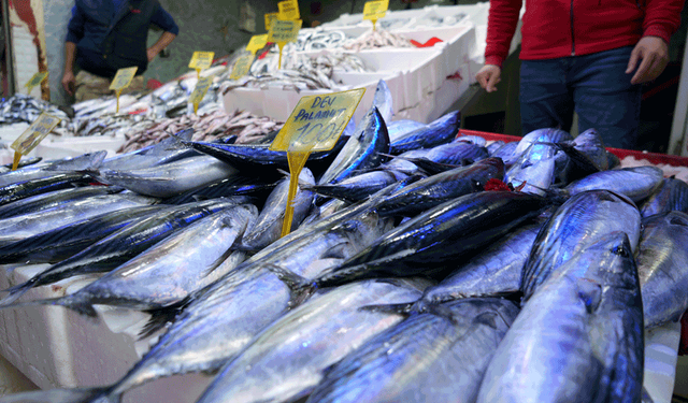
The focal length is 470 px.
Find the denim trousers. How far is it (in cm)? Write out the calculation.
Pixel: (583, 96)
Opposite edges: (520, 86), (640, 104)
Span in the image = sqrt((640 - 520)^2 + (104 - 86)^2) = 121 px
Real span: about 40.9 cm
Distance from the camera = focal length * real span / span in the image = 470 * 40.9 / 121 = 158.9 cm
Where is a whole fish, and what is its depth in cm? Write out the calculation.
Pixel: (166, 267)
Opposite edges: (22, 305), (256, 215)
Span in the image = sqrt((256 - 22)^2 + (305 - 215)^2) = 251 px
Real span: about 36.6 cm
Distance from the camera = focal length * real span / span in the image = 470 * 36.6 / 251 = 68.5 cm
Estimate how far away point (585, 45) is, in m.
1.548
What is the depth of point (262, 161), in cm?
101.8
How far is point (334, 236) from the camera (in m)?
0.704
